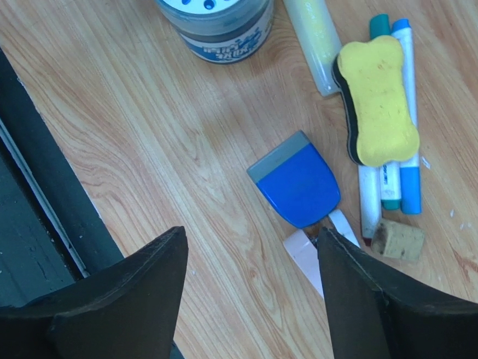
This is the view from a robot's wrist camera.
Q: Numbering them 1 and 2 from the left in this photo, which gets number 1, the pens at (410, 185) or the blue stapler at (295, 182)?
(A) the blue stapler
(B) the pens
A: A
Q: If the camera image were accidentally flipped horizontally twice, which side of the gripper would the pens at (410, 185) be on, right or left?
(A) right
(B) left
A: A
